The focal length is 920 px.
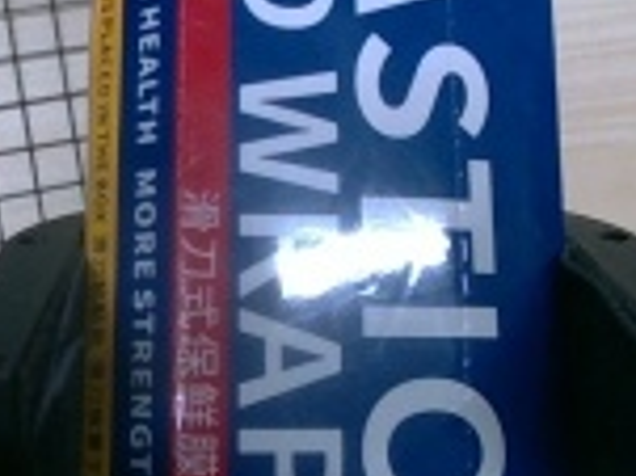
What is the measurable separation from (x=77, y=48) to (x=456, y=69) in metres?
0.19

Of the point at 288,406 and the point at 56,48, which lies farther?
the point at 56,48

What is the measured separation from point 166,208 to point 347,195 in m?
0.02

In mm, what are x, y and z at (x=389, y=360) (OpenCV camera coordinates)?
(6, 11, 85)

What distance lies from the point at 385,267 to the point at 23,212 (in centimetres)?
19.2

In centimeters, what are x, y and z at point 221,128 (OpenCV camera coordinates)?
(-0.9, -1.0, 8.4)

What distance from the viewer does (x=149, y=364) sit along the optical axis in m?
0.08

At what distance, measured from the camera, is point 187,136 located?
3.29 inches

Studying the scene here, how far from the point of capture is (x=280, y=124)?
3.38 inches

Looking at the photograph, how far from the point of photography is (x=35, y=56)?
255 mm

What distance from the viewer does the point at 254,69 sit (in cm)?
8.6

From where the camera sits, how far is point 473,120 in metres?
0.09

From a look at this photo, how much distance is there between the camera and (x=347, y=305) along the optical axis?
0.09 metres

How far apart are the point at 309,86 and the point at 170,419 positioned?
0.03m

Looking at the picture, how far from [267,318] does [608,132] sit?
228mm

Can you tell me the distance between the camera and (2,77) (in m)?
0.25

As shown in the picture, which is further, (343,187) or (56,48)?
(56,48)

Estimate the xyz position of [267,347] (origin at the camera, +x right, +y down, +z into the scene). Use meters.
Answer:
(-0.005, 0.010, 0.082)

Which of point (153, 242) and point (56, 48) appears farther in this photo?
point (56, 48)

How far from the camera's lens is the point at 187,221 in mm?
82
